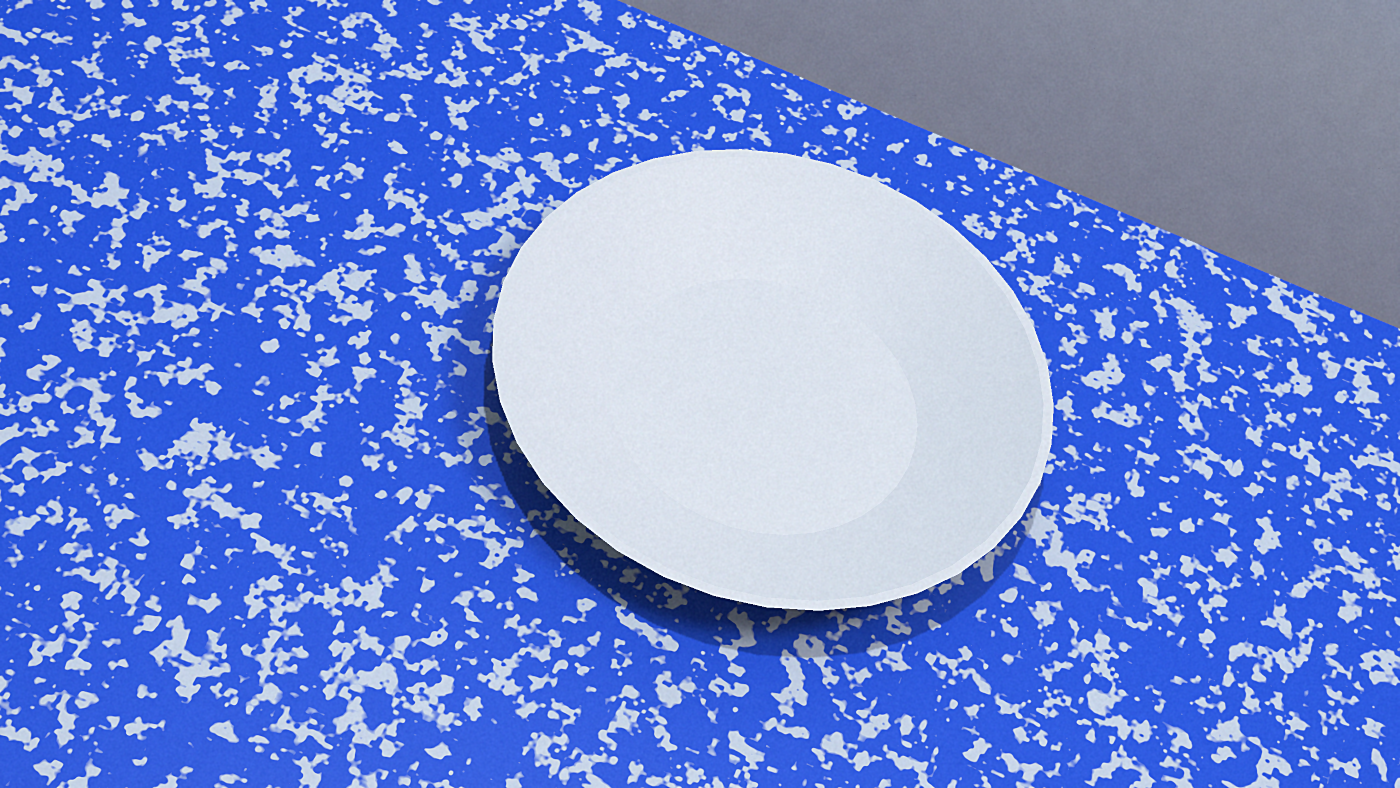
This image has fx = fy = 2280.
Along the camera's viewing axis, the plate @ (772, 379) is 666 mm out.
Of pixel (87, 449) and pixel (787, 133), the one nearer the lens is pixel (87, 449).
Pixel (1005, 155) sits 927 mm from the camera.
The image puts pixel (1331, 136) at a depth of 858 mm.
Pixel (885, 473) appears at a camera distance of 653 mm.
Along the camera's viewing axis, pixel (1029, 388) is 659 mm out.
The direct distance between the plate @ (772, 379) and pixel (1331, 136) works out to 303 mm.
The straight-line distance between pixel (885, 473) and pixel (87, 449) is 222 mm.
